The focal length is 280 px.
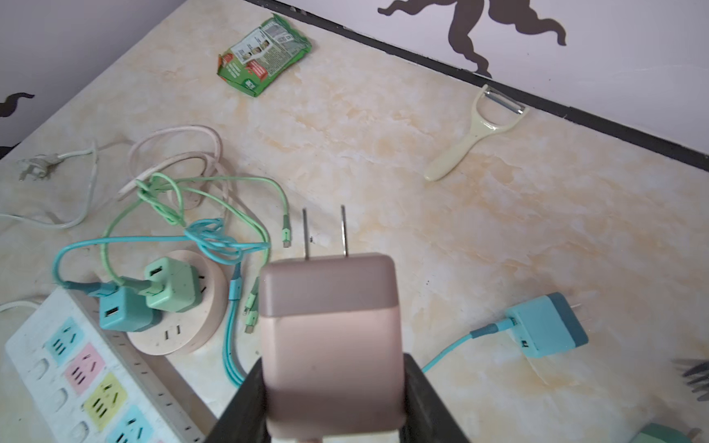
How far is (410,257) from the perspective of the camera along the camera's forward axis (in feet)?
1.002

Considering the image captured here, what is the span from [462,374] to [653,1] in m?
0.382

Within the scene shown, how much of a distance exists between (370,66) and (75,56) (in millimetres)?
573

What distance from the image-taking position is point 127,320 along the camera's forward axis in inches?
9.25

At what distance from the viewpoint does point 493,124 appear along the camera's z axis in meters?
0.344

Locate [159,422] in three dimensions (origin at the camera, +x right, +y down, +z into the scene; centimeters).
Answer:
(-17.4, 16.8, 23.8)

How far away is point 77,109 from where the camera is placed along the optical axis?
1.463 ft

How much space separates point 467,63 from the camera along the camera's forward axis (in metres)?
0.411

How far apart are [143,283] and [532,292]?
35.4cm

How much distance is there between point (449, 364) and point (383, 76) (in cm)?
35.6

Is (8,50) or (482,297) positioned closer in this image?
(482,297)

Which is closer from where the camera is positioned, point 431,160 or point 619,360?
point 619,360

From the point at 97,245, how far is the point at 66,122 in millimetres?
265

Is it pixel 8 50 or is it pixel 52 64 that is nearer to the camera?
pixel 8 50

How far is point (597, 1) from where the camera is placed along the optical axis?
302mm

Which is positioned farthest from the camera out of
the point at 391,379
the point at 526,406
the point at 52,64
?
the point at 52,64

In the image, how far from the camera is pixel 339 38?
0.445m

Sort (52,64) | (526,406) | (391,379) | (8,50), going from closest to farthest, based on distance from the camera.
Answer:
(391,379), (526,406), (8,50), (52,64)

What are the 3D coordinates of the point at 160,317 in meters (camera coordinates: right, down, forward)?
(-0.199, 0.092, 0.270)

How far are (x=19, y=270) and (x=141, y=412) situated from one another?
29.4cm

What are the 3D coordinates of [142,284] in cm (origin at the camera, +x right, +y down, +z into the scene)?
(-17.7, 4.9, 21.8)

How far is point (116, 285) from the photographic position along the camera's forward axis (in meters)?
0.238

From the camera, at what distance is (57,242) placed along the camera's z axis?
351 mm
